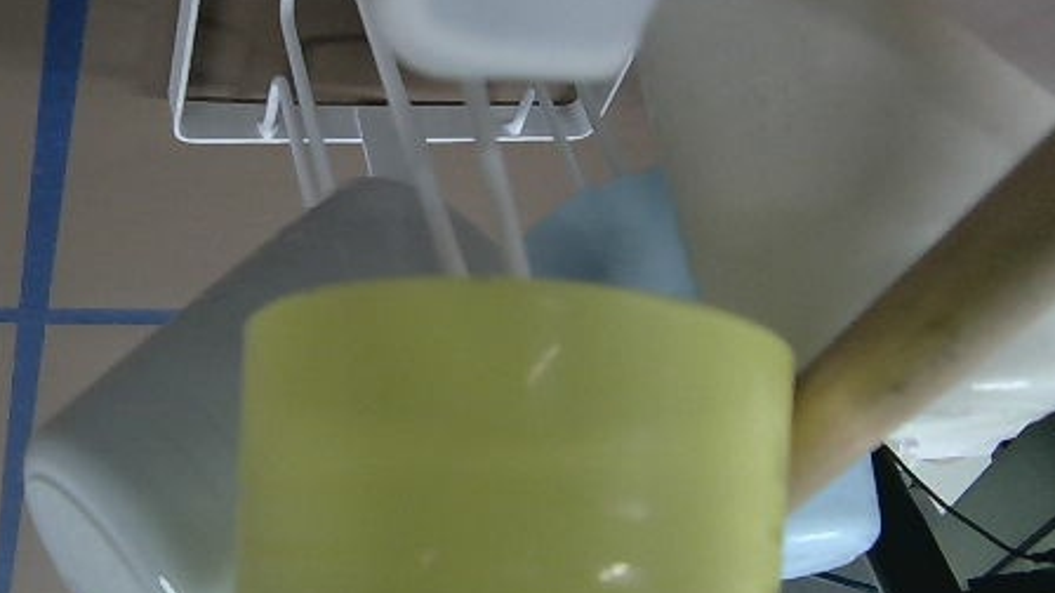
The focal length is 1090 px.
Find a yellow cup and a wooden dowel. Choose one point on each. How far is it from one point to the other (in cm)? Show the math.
Yellow cup: at (514, 483), depth ≈ 10.0 cm
Wooden dowel: at (1049, 227), depth ≈ 10.3 cm
Gap in the image plane ≈ 5.6 cm
Depth gap = 10.3 − 10.0 = 0.3 cm
Distance = √(gap in the image plane² + depth gap²) = √(5.6² + 0.3²) = 5.6 cm
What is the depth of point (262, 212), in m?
0.363
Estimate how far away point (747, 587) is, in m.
0.109
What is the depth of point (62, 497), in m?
0.160
